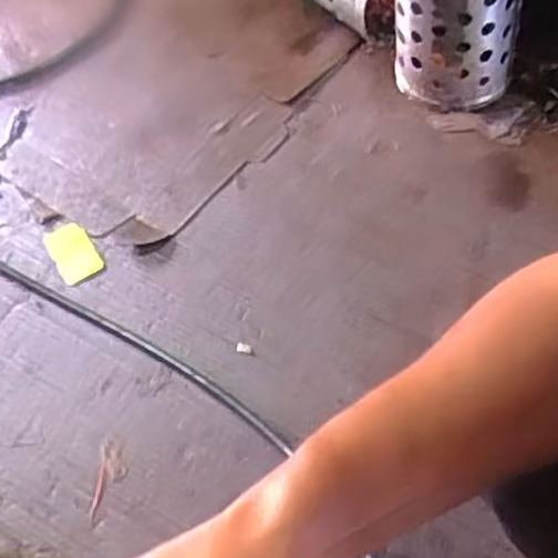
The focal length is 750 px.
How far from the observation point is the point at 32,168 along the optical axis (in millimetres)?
1082

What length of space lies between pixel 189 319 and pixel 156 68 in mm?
403

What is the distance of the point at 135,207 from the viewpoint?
1.02 meters

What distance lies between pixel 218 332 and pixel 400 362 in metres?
0.22

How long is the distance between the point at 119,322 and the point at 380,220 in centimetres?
34.7

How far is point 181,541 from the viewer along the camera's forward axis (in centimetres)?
27.1

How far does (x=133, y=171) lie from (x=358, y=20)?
374 millimetres

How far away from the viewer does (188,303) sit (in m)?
0.93

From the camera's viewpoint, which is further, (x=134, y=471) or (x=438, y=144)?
(x=438, y=144)

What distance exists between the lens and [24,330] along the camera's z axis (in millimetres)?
953

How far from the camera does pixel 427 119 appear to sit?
101.3 centimetres

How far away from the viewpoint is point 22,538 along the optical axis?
814mm

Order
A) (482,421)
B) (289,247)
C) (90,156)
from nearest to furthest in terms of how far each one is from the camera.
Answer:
(482,421)
(289,247)
(90,156)

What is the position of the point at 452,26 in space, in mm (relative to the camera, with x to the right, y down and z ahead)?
(213, -305, 913)

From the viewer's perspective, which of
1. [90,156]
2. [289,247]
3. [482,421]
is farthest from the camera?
[90,156]

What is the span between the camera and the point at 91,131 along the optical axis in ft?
3.60

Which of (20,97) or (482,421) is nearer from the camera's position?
(482,421)

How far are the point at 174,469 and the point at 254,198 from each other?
14.41 inches

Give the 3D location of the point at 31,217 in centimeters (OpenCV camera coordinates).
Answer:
(-31.7, -7.6, 104.3)

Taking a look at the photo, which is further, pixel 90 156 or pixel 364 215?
pixel 90 156

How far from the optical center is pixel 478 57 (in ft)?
3.12

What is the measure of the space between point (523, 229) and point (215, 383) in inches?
17.04

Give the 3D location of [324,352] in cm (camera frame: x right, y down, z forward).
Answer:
(5.6, 8.8, 88.3)
